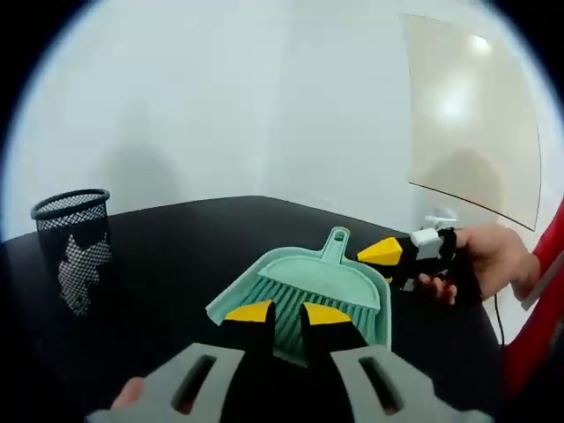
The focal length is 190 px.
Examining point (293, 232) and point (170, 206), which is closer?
point (293, 232)

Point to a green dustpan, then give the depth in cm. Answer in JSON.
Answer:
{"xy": [352, 290], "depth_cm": 14.7}

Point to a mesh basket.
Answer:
(75,247)

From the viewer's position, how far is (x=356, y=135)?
0.515 m

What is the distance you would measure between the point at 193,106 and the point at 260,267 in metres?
0.478

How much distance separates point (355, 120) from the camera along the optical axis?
506mm

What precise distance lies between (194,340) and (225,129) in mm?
568

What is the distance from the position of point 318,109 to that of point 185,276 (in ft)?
2.046

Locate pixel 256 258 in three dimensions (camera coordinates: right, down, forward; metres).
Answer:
(-0.041, 0.054, 0.237)

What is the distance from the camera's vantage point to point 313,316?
9.3 centimetres

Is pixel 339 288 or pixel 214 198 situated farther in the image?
pixel 214 198

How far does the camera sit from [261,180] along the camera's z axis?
0.725 metres

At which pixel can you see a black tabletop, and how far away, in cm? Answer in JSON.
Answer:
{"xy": [176, 256], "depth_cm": 20.4}

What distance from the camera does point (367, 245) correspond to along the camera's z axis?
33.9cm

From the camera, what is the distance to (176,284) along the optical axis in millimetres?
154

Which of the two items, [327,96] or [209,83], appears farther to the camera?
[327,96]

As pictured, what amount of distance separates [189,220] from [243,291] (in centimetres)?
25.5

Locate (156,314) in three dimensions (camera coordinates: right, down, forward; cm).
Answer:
(-10.8, 7.9, 10.9)

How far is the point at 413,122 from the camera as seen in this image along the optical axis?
1.335 ft

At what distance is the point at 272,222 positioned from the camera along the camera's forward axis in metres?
0.400
